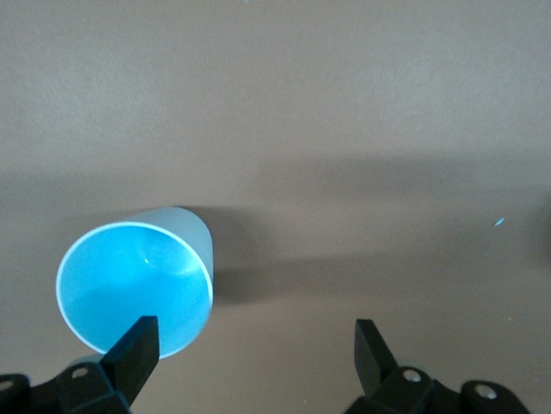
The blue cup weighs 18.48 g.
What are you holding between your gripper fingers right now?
Nothing
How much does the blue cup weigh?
18.48 g
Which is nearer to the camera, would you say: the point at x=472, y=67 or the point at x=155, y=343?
The point at x=155, y=343.
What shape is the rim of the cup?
Round
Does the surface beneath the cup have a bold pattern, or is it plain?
The surface is a plain greyish-beige with no bold pattern.
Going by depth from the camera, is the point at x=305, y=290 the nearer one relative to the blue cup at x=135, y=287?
Nope.
